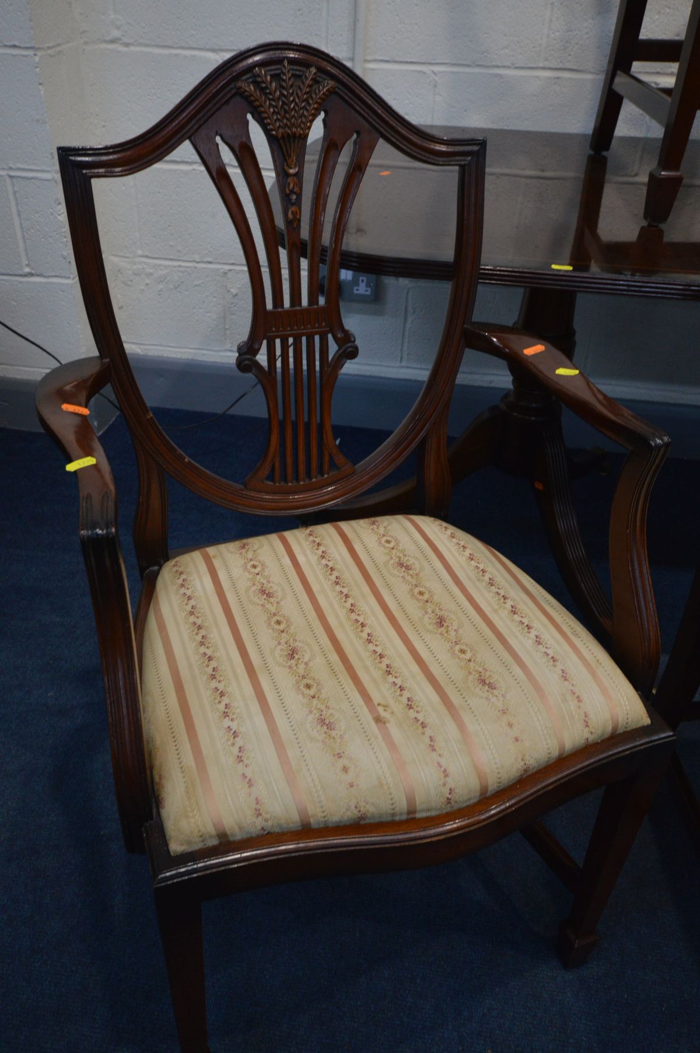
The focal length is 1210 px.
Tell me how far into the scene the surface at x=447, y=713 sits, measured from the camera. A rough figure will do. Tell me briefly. Depth: 1.2 meters.
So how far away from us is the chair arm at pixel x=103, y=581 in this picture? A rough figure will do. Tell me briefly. About 1.1 meters.
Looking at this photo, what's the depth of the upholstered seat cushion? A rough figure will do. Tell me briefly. Looks like 1.2 meters.
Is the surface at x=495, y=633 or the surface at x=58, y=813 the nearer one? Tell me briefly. The surface at x=495, y=633 sits closer.
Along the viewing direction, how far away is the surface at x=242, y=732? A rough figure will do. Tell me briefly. Close to 1.2 meters.
